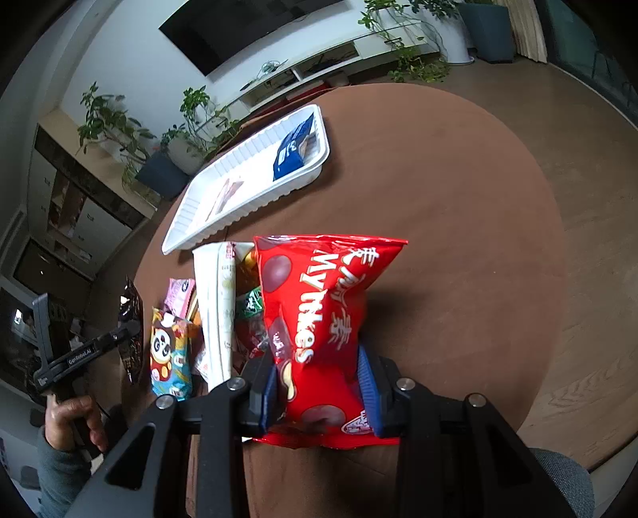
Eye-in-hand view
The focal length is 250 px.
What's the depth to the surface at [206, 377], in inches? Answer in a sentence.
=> The surface at [206, 377] is at a depth of 6.8 in.
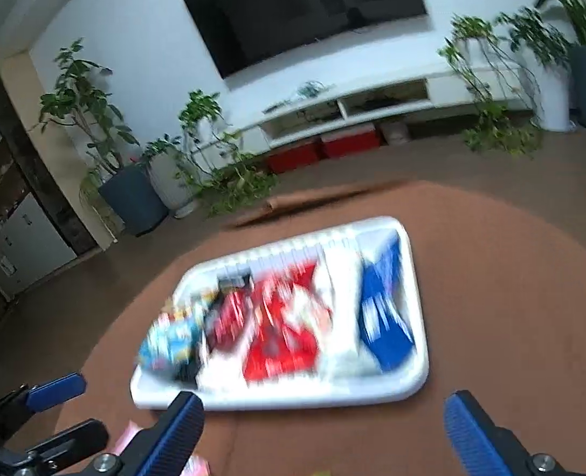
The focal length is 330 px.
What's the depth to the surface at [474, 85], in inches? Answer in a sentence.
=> The surface at [474, 85] is at a depth of 56.1 in.
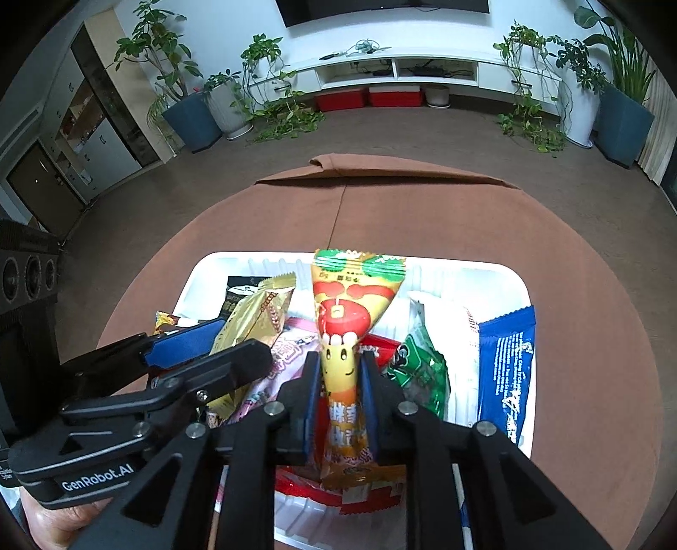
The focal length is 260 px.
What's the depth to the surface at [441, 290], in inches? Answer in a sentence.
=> The surface at [441, 290] is at a depth of 6.4 in.
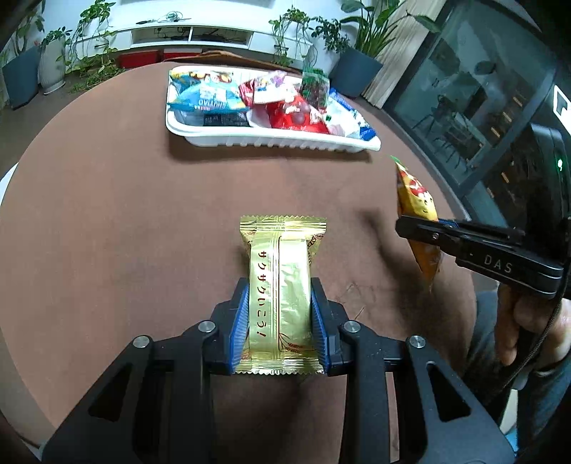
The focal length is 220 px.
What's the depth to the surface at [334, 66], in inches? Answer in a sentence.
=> The surface at [334, 66] is at a depth of 67.2 in.
